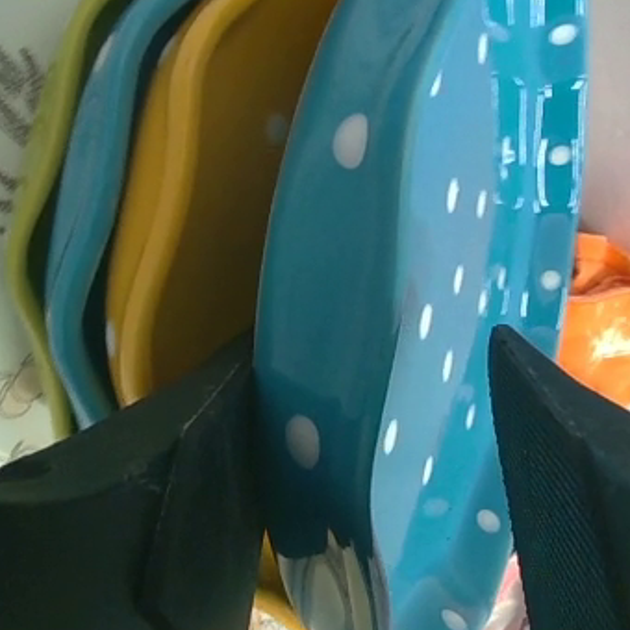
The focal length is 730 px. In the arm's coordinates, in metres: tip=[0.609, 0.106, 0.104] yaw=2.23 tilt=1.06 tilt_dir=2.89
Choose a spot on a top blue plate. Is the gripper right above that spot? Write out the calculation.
Top blue plate: at (377, 345)
Going straight down, the gripper lands at: (144, 262)
Gap right in the picture: about -0.038 m, ignoring height (the point only appears right of the landing spot because of the viewpoint)
Gap up in the picture: about 0.021 m, ignoring height (the point only appears below the landing spot because of the viewpoint)
Picture right, in the arm's axes = (cos(yaw), sin(yaw)) = (cos(2.23), sin(2.23)) = (-0.612, 0.790)
Picture up, in the arm's axes = (-sin(yaw), cos(yaw)) = (-0.790, -0.612)
Move = gap right * picture right + gap up * picture up = -0.038 * (-0.612, 0.790) + 0.021 * (-0.790, -0.612) = (0.007, -0.043) m
New position = tip + move = (0.609, 0.106) + (0.007, -0.043) = (0.616, 0.063) m
Length of the move = sqrt(0.007^2 + (-0.043)^2) = 0.044 m
Lined up (within 0.02 m)? 0.044 >= 0.02, so no
